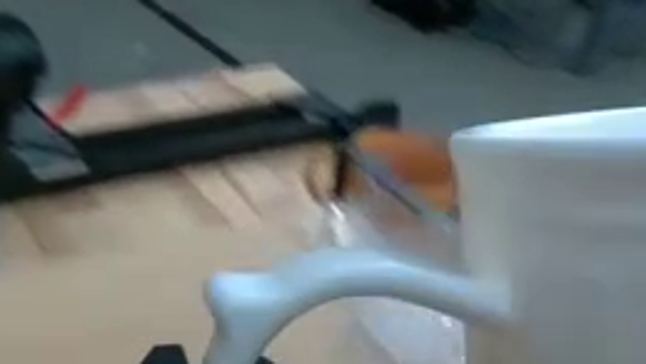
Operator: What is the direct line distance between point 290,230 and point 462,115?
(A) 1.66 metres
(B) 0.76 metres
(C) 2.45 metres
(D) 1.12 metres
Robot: (C) 2.45 metres
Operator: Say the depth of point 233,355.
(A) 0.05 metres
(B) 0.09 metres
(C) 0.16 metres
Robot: (B) 0.09 metres
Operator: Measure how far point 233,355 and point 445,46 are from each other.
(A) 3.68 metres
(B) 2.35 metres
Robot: (A) 3.68 metres
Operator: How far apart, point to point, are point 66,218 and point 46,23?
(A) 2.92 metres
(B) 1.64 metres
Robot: (A) 2.92 metres
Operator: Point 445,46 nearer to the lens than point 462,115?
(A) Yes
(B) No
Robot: (B) No
